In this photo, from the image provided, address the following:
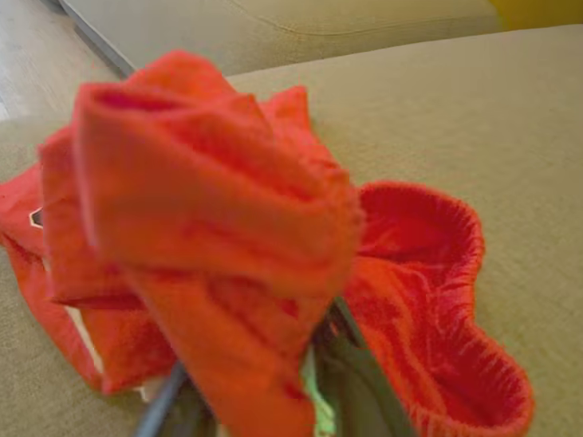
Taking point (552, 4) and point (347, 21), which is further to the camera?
point (552, 4)

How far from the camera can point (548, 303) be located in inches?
7.27

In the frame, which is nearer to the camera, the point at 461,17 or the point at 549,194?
the point at 549,194

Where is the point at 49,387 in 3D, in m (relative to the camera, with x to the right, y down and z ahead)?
(-0.087, 0.061, 0.136)

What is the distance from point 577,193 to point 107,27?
1.04m

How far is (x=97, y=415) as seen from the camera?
131 mm

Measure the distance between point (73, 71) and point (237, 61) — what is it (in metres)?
0.72

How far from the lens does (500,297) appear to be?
7.24 inches

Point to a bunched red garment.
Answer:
(209, 202)

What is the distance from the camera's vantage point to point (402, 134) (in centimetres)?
27.6

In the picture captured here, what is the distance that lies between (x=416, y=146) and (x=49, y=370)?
0.24 meters

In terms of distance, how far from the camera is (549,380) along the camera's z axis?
0.514 feet

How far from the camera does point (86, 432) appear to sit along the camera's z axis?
0.416 ft

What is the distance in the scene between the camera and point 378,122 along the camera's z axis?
28.4 cm

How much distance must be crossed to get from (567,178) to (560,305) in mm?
118

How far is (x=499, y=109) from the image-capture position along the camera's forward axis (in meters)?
0.33

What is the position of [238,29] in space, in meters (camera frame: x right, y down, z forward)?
(-0.078, -0.275, 0.578)

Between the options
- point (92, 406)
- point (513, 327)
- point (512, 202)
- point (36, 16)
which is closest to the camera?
point (92, 406)
